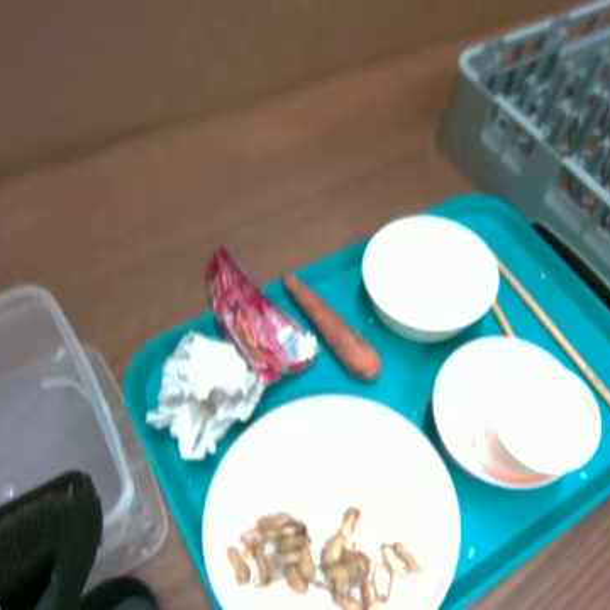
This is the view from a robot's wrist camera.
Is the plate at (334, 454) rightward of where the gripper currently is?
Nope
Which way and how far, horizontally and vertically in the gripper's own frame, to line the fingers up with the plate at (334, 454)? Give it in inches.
Left 1 in and down 9 in.
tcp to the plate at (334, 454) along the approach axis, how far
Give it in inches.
Approximately 11 in.
